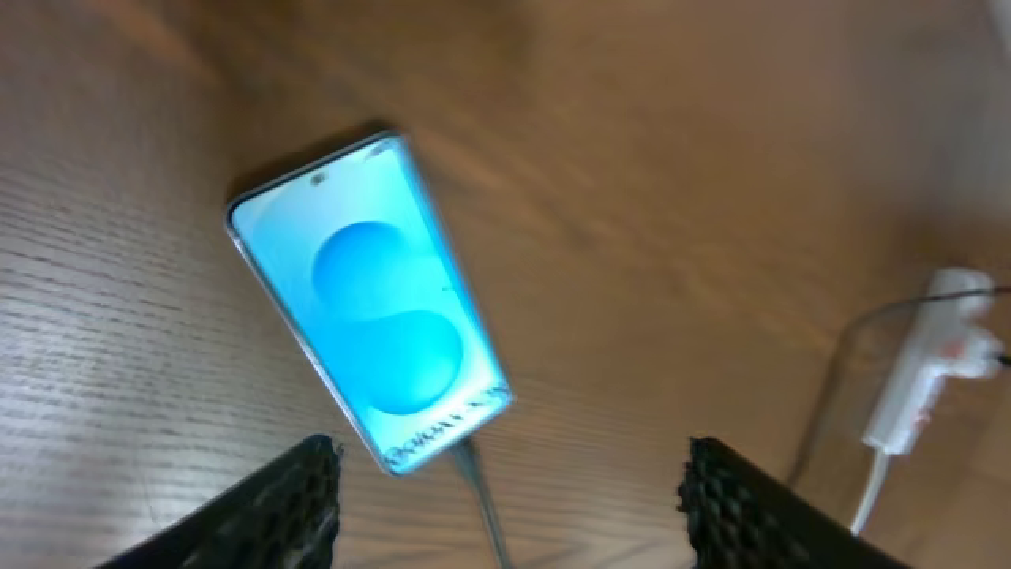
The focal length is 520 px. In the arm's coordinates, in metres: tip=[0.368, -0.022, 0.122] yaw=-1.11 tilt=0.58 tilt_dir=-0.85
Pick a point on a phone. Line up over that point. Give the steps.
Phone: pixel (338, 236)
Going straight down, the gripper lands at: (327, 282)
Offset right in the image: about 0.006 m
Offset up in the image: about 0.018 m
Image right, in the arm's axes = (cos(yaw), sin(yaw)) = (cos(-1.11), sin(-1.11)) = (0.445, -0.896)
Image up, in the arm's axes = (-sin(yaw), cos(yaw)) = (0.896, 0.445)
Move = offset right * image right + offset up * image up = 0.006 * (0.445, -0.896) + 0.018 * (0.896, 0.445) = (0.019, 0.003) m
Target = tip + move = (0.368, -0.022) + (0.019, 0.003) = (0.387, -0.019) m
Distance to move = sqrt(0.019^2 + 0.003^2) = 0.019 m
Lined up to begin with (within 0.02 m)? 0.019 < 0.02, so yes
